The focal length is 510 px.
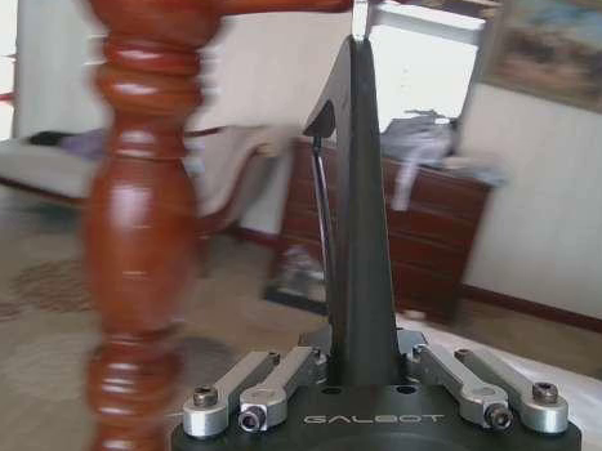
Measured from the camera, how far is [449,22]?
9.797 feet

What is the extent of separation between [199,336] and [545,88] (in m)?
2.463

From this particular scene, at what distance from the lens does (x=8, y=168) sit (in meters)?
3.091

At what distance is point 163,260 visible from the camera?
34.1 centimetres

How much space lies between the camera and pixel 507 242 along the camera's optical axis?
3.314 metres

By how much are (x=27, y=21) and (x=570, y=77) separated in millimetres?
3601

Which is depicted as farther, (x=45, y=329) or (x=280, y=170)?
(x=280, y=170)

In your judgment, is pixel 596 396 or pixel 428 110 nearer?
pixel 596 396

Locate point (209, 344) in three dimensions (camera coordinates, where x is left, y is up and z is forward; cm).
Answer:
(41.5, -54.7, 235.9)

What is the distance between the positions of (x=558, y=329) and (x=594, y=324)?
27.8 cm

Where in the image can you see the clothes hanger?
[356,232]

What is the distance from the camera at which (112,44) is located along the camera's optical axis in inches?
11.63

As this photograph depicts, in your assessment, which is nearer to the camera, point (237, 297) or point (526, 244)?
point (237, 297)

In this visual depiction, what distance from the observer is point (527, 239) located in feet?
10.761

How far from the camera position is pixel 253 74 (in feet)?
11.033

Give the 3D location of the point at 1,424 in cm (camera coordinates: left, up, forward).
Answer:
(97.3, -65.0, 170.7)

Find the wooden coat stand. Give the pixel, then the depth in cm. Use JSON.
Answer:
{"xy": [141, 219], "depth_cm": 32.5}

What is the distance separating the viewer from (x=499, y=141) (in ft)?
10.345

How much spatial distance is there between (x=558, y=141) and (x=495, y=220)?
63.2 centimetres
